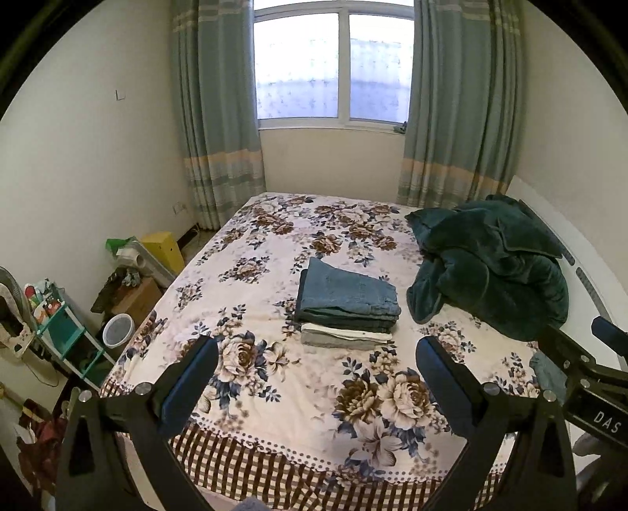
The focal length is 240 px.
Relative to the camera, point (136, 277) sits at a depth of 1346 mm.
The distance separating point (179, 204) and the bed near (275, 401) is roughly 2051 mm.
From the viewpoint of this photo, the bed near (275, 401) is 633 mm away.
